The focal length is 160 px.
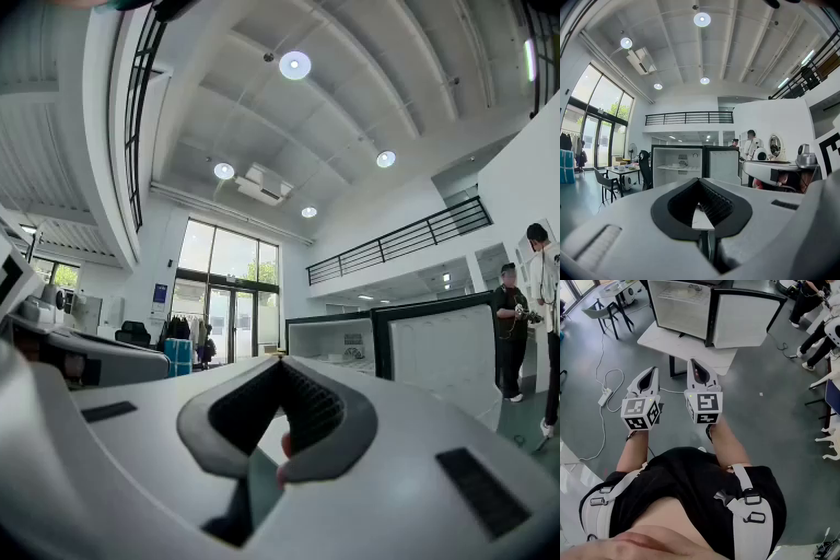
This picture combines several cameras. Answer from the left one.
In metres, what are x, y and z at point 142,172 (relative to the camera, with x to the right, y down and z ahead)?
(-2.876, -2.229, 2.481)

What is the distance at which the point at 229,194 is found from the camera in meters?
4.54

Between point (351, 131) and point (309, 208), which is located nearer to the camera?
point (351, 131)

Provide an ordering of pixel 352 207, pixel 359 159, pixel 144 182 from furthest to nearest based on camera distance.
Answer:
pixel 352 207 > pixel 359 159 > pixel 144 182

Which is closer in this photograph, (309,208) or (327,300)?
(309,208)

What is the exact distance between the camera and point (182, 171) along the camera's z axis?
12.400 feet

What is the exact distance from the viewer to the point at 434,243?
2886 millimetres

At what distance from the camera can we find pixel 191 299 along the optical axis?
3939 millimetres

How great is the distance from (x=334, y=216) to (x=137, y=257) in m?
5.71

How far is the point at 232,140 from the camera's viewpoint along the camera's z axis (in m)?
3.26

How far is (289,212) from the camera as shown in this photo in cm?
566.7

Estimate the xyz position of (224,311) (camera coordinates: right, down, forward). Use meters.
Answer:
(-1.527, 0.864, 4.409)

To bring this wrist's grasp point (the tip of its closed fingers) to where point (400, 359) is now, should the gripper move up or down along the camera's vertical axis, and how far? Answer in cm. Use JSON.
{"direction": "down", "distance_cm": 14.6}

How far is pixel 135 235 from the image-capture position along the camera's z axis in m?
2.51

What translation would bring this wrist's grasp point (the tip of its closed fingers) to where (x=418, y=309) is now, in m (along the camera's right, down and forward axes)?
(0.353, 0.024, 0.233)

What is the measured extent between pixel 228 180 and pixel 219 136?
48.07 inches

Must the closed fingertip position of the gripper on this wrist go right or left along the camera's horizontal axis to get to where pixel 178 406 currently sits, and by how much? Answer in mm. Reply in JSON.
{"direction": "left", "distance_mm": 31}

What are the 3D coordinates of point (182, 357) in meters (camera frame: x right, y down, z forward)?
(-1.971, 1.579, 2.884)

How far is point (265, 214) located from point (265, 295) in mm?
2627

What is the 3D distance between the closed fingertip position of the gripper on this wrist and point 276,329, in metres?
5.21

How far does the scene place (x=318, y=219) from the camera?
5.75 m

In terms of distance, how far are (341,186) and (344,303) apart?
13.145 feet

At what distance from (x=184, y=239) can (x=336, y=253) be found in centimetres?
449.9

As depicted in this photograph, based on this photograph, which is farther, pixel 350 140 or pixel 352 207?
pixel 352 207

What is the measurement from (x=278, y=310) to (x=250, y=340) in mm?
1263

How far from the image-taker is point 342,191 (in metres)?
4.79

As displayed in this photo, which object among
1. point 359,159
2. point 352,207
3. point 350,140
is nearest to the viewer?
point 350,140
